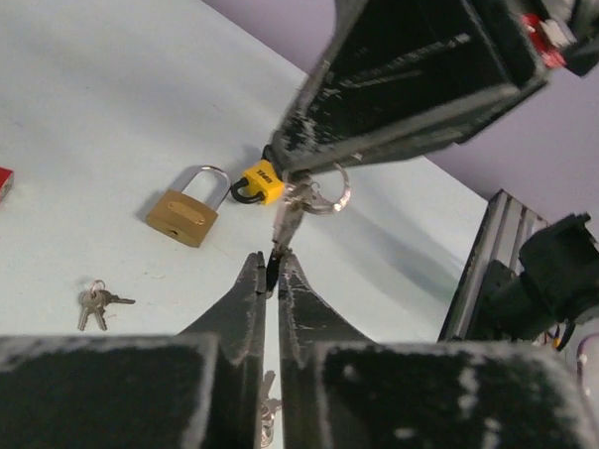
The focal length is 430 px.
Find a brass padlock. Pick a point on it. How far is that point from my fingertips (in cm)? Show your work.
Where the fingertips would meet: at (275, 266), depth ~ 14.9 cm
Brass padlock: at (181, 216), depth ~ 40.5 cm
Forward = object depth - fingertip depth = 40.5 - 14.9 = 25.6 cm
Right of the fingertips ~ -9.1 cm
Down from the fingertips ~ -1.4 cm
Distance = sqrt(forward**2 + right**2 + down**2) = sqrt(25.6**2 + (-9.1)**2 + (-1.4)**2) = 27.2 cm
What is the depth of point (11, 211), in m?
0.358
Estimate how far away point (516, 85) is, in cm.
13.7
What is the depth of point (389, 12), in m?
0.153
